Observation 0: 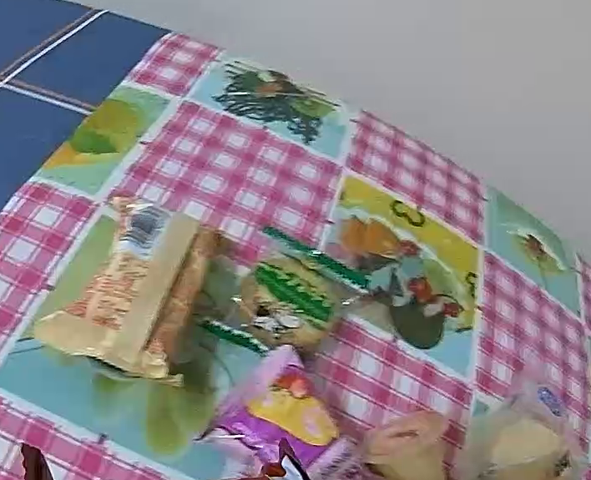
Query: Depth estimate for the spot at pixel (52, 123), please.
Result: 30.8 cm
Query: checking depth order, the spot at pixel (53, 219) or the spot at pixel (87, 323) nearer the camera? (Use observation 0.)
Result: the spot at pixel (87, 323)
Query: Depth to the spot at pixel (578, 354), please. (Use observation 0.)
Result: 36.6 cm
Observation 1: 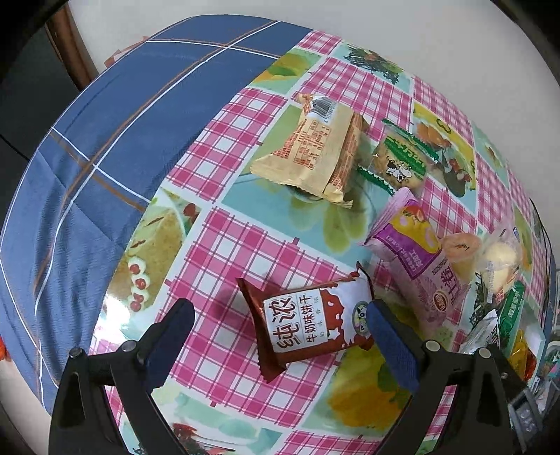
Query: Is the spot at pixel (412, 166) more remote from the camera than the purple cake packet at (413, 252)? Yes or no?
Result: yes
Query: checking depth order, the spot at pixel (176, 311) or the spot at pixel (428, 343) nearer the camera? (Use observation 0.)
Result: the spot at pixel (176, 311)
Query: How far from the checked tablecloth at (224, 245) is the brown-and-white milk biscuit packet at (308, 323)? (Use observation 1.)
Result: 7.2 cm
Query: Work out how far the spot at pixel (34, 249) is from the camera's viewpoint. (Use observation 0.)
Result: 24.2 cm
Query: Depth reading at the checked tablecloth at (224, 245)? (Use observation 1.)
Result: 13.8 cm
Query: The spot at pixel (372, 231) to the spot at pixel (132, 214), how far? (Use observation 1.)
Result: 17.0 cm
